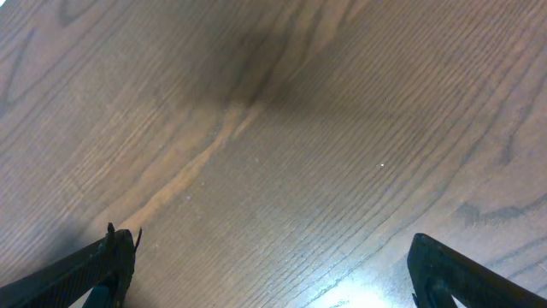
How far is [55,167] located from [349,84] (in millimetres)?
341

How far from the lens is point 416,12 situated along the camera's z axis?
245mm

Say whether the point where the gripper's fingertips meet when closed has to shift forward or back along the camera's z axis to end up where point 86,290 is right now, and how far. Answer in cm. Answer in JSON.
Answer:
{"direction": "back", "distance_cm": 2.2}

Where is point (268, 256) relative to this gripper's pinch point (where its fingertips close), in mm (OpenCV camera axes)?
(-2, 62, 166)

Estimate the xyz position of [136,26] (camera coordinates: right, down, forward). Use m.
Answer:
(-0.151, -0.142, 0.309)

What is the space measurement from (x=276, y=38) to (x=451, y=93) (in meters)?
0.165

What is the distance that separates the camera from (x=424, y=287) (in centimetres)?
8.6

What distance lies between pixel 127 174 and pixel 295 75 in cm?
20.6

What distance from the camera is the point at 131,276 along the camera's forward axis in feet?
0.313

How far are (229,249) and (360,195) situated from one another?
134 mm

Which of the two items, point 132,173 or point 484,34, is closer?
point 484,34

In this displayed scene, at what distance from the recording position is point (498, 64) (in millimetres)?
228

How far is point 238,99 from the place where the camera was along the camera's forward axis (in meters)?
0.277

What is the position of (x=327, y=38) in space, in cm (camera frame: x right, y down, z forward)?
(5.4, -10.8, 26.1)

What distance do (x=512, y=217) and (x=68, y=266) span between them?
11.30 inches

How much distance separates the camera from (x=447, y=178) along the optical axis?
23.1cm

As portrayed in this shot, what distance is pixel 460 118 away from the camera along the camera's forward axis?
232mm

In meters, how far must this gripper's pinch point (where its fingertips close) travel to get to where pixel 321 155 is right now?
0.171

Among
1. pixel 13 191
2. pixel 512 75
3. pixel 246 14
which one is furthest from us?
pixel 13 191

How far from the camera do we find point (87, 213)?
1.012ft

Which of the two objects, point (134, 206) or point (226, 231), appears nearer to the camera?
point (226, 231)

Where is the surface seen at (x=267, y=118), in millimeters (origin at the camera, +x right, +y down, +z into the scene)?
(-4, -33, 270)

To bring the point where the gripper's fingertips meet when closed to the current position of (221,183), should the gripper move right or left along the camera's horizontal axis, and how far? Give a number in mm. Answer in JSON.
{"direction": "left", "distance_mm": 49}

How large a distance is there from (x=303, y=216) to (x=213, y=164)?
0.337ft

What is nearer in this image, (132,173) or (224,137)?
(224,137)

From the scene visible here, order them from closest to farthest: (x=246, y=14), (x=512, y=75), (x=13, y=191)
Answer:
(x=512, y=75) < (x=246, y=14) < (x=13, y=191)

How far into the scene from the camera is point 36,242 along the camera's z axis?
32.1cm
